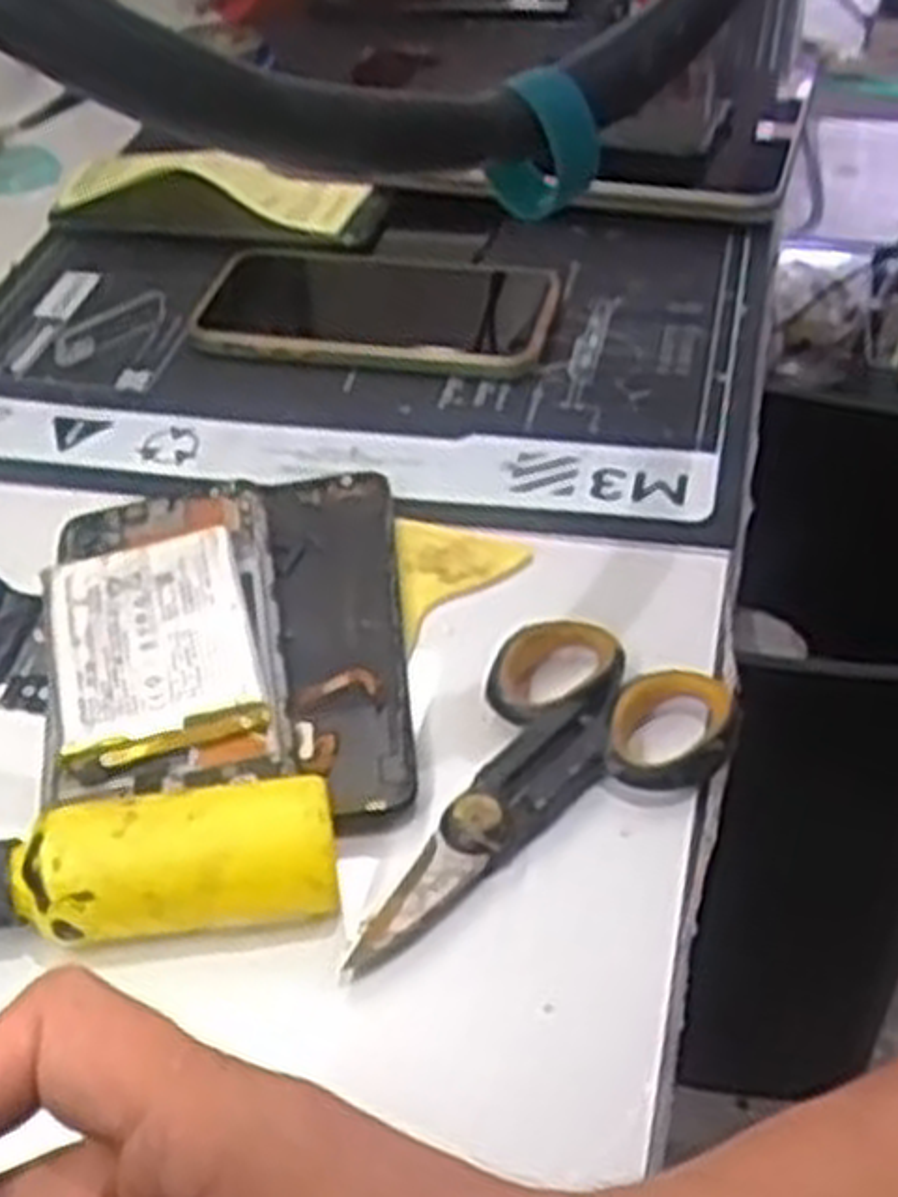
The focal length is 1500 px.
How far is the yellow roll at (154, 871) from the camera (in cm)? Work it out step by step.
Opposite edges: (9, 881), (335, 845)
True size across the line of sight: about 8.5 cm
Apparent size = sqrt((335 - 9)^2 + (881 - 845)^2) = 328 px
Distance = focal length * true size / apparent size = 1500 * 8.5 / 328 = 38.9 cm
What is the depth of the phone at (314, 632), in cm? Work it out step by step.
Opposite edges: (56, 557), (396, 557)
True size across the line of sight: about 10.9 cm
Apparent size = 396 - 56 = 340 px
Distance = focal length * true size / apparent size = 1500 * 10.9 / 340 = 48.1 cm
